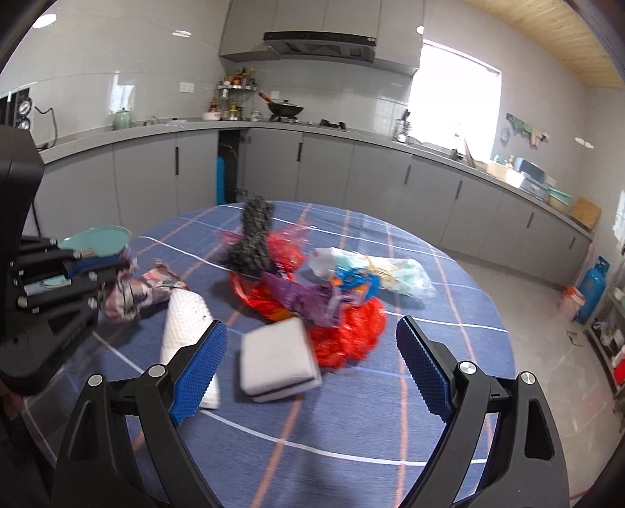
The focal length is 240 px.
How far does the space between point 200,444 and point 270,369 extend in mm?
79

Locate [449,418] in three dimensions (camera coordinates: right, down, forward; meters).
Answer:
(0.043, 0.050, 0.052)

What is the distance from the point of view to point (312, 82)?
1.856 meters

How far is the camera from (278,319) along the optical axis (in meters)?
0.233

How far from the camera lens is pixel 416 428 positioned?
0.144m

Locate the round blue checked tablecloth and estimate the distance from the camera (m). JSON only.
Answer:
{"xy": [465, 335], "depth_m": 0.243}

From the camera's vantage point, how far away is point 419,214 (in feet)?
5.630

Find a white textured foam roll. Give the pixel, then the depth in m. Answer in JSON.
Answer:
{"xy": [184, 324], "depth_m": 0.170}

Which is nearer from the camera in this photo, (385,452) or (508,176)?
(385,452)

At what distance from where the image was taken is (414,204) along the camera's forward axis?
1.689 m

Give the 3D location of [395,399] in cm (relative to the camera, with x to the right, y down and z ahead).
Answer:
(7.4, 12.4, 17.3)

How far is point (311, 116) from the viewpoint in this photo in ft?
6.615

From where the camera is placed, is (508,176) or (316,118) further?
(316,118)

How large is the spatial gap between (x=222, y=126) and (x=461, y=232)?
1.946 m

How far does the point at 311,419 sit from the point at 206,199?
1522 mm

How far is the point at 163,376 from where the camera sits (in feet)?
0.204

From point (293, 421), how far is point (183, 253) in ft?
0.892

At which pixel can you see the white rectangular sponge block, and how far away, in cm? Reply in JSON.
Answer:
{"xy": [278, 358], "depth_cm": 16.4}

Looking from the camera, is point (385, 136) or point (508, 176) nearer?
point (508, 176)

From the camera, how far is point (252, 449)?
121 mm
